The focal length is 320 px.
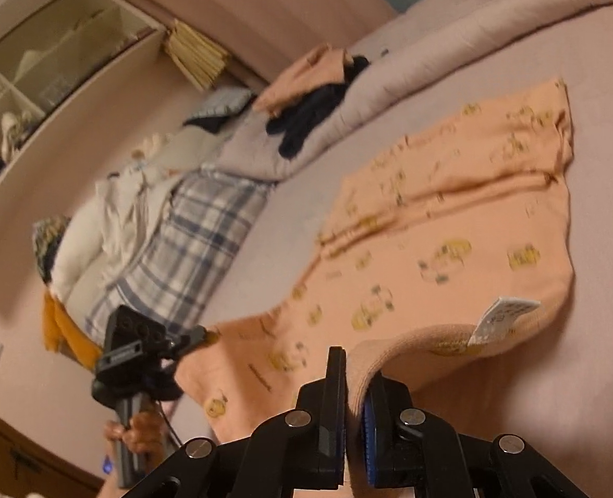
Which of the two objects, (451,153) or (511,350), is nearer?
(511,350)

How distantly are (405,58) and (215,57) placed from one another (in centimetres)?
123.4

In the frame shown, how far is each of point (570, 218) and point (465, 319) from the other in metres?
0.104

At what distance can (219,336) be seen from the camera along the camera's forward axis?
0.316 meters

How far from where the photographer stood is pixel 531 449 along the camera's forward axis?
0.051 meters

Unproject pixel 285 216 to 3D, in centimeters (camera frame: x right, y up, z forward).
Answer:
(-5.0, 7.6, 75.0)

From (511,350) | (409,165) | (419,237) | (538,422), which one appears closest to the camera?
(538,422)

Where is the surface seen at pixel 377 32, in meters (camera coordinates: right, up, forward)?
(0.243, 0.860, 1.036)

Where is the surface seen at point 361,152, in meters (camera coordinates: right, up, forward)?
(0.102, 0.188, 0.595)

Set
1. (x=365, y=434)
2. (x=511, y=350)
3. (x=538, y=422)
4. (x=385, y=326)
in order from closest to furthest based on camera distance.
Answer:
(x=365, y=434) → (x=538, y=422) → (x=511, y=350) → (x=385, y=326)

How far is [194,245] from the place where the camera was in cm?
90.5

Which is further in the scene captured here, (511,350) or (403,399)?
(511,350)

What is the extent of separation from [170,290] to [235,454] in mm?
862

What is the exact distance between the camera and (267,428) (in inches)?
2.89

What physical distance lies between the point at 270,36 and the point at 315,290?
147.7 centimetres

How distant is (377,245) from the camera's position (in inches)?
13.33

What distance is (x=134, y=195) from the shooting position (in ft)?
3.513

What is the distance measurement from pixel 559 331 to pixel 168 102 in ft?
6.168

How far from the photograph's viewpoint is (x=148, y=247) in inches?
36.64

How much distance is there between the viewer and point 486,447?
61mm

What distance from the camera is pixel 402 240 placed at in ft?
1.000

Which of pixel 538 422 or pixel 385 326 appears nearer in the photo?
pixel 538 422

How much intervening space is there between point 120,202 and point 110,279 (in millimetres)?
335
